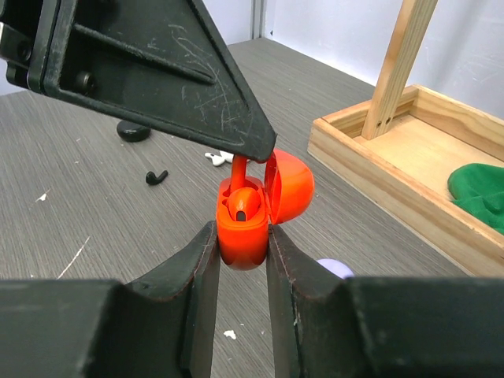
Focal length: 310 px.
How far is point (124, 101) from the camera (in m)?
0.11
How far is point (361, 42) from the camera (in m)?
0.64
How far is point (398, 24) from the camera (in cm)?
36.4
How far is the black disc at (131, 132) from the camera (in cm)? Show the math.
True size ≈ 4.5 cm
Edge pixels: (116, 128), (147, 137)
Size in pixels = √((147 - 116)² + (137 - 128)²) = 32 px
Distance = focal length × true size / size in pixels = 310 × 4.5 / 32 = 43.6 cm
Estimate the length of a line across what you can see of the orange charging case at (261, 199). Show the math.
True size ≈ 5.1 cm
Edge pixels: (228, 264), (286, 152)
Size in pixels = √((286 - 228)² + (264 - 152)²) = 126 px
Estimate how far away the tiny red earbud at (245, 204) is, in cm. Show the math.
True size ≈ 1.3 cm
Edge pixels: (227, 204), (260, 204)
Size in pixels = 260 - 227 = 33 px
Distance = focal length × true size / size in pixels = 310 × 1.3 / 33 = 12.2 cm
